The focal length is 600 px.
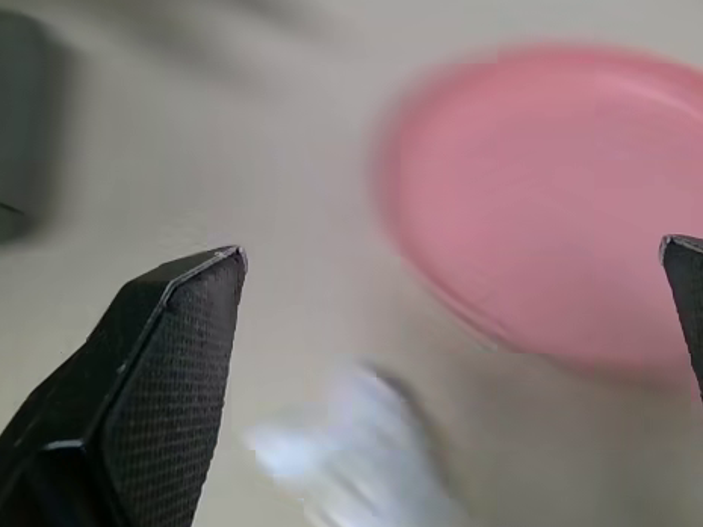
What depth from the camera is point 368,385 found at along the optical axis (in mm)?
214

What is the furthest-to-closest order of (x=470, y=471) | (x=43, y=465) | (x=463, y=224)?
(x=463, y=224)
(x=470, y=471)
(x=43, y=465)

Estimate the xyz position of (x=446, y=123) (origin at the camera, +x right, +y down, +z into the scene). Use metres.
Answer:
(0.049, -0.072, 0.301)

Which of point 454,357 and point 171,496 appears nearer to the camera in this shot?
point 171,496

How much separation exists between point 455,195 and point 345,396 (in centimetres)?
10.9

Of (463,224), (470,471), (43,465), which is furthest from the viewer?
(463,224)

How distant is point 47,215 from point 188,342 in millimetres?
244

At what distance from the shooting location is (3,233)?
0.905 ft

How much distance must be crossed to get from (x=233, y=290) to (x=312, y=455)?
0.115 meters

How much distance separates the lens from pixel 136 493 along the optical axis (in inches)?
2.56

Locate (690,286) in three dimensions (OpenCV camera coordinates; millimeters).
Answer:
(53, 4, 90)

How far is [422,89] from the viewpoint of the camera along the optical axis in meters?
0.333

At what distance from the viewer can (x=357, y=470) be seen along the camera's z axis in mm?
194

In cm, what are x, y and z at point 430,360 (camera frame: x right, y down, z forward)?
(2.9, 3.5, 21.9)

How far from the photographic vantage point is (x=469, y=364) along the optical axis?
8.54 inches

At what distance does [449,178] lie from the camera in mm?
277

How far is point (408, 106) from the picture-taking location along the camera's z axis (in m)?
0.323

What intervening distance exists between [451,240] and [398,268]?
0.083ft

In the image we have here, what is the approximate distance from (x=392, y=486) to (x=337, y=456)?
20mm

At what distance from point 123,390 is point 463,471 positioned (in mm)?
151

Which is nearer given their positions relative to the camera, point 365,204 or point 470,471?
point 470,471

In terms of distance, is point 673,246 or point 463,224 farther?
point 463,224

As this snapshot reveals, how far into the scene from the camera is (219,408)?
0.295ft
